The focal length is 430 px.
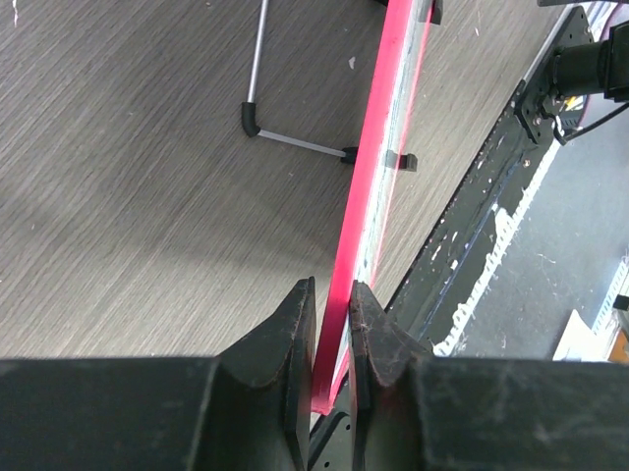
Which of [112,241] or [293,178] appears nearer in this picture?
[112,241]

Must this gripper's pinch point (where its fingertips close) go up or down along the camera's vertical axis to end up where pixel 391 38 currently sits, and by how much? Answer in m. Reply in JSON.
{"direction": "up", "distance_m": 0.074}

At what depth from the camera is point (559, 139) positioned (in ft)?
1.895

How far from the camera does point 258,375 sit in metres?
0.070

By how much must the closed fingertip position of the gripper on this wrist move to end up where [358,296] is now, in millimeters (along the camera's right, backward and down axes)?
(8, 26, -1)

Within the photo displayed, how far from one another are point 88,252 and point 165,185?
2.60 inches

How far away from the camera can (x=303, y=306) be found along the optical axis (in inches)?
4.54

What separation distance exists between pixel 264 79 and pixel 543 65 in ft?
1.305

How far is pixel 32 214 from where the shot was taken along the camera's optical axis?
0.263 meters

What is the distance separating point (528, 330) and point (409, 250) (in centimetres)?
29.2

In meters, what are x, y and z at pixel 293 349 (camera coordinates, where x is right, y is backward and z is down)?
(-0.004, -0.087, 0.023)

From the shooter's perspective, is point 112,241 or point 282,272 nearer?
point 112,241

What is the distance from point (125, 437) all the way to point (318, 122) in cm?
35.2

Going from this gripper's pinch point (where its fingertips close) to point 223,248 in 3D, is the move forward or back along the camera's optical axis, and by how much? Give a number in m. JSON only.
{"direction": "forward", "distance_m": 0.184}

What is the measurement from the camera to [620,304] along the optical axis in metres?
0.763

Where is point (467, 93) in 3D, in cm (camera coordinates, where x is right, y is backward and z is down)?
(17.1, -46.5, -15.8)

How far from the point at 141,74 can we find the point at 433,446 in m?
0.307

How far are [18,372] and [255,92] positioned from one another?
0.317 m

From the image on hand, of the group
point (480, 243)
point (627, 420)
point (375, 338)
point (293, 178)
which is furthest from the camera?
point (480, 243)

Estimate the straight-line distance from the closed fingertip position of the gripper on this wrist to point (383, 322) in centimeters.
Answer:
4.8

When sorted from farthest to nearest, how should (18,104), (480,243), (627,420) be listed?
(480,243) → (18,104) → (627,420)

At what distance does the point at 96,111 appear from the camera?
0.274 m

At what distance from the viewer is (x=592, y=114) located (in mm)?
624

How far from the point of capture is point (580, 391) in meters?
0.031

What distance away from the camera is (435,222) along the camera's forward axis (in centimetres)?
47.0

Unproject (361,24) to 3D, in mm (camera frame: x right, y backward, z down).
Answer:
(42, -374, -188)

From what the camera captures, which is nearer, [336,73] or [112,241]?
[112,241]
